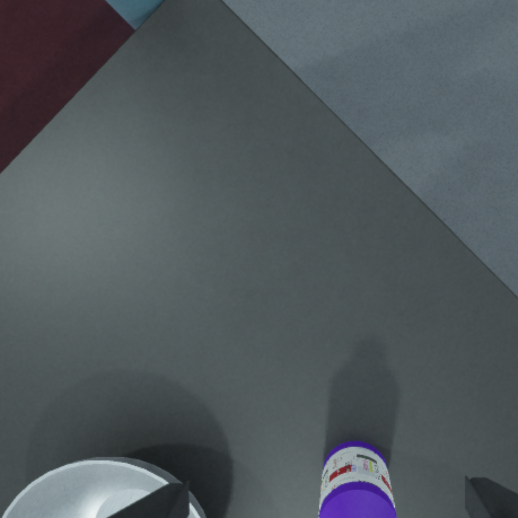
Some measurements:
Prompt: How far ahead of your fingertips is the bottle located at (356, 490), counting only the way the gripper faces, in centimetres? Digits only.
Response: 27.8

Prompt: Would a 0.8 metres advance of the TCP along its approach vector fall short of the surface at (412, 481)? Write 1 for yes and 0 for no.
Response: 0

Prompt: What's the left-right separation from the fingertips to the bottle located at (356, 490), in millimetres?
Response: 24 right

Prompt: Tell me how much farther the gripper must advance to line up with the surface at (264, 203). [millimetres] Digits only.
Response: 376

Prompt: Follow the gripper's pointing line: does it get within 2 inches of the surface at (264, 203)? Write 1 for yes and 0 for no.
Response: 0

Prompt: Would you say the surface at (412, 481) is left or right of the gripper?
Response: right

